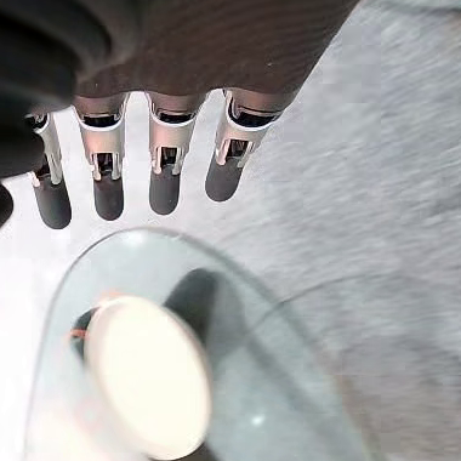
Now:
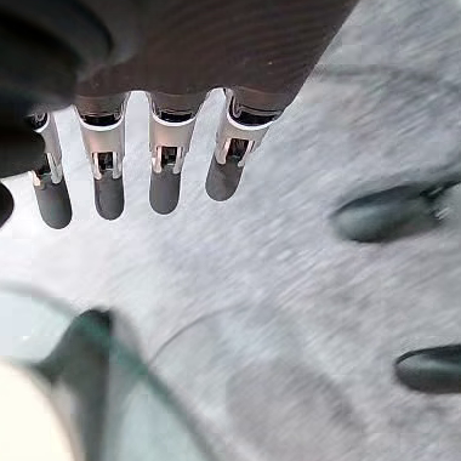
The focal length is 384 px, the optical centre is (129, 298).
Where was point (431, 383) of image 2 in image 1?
out of view
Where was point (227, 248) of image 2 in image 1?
[362, 209]
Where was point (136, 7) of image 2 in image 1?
on the gripper
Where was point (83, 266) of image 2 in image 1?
[195, 222]
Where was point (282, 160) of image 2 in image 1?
[446, 113]
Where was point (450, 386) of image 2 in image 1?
out of view
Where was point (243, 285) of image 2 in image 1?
[375, 251]
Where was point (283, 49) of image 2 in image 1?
on the gripper
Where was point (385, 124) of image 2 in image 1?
out of view
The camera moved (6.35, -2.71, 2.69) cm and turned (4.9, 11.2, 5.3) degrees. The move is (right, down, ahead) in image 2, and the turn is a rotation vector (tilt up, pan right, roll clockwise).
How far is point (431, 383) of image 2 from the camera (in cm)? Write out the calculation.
Same point in image 1: out of view, so can't triangulate
Estimated depth ≈ 54.3 cm
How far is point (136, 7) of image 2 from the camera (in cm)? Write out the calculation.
Same point in image 1: it moves with the camera, so can't triangulate
Estimated depth ≈ 5.6 cm
